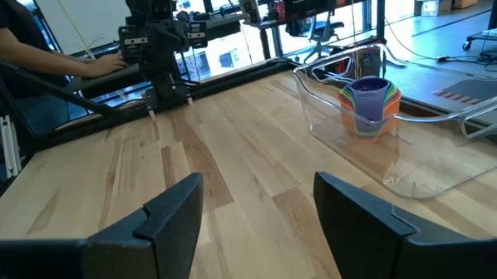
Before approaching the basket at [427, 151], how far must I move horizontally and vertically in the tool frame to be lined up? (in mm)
right by 247 mm / down by 88 mm
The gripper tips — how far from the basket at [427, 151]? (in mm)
351 mm
